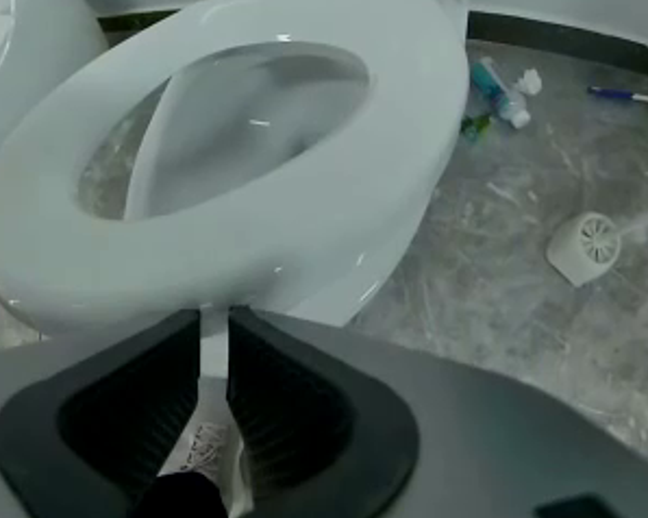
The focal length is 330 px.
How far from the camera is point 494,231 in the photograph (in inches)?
25.50

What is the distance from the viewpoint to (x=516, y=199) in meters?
0.654

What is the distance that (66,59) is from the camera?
24.86 inches

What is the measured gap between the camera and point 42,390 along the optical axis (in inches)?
2.11

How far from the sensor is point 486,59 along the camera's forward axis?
25.99 inches

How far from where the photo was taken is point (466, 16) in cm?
34.2

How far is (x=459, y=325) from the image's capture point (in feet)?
2.044

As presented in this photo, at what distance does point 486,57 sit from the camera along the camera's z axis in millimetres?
718
